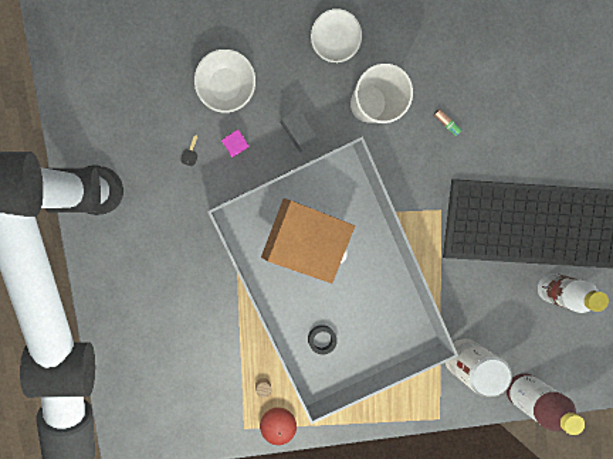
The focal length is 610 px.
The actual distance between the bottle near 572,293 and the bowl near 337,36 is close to 544 millimeters.
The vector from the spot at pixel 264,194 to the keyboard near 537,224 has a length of 453 millimeters.
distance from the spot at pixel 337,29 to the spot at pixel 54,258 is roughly 1166 millimeters
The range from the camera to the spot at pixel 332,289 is 1034 millimeters.
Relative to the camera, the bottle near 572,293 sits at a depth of 980 millimeters.
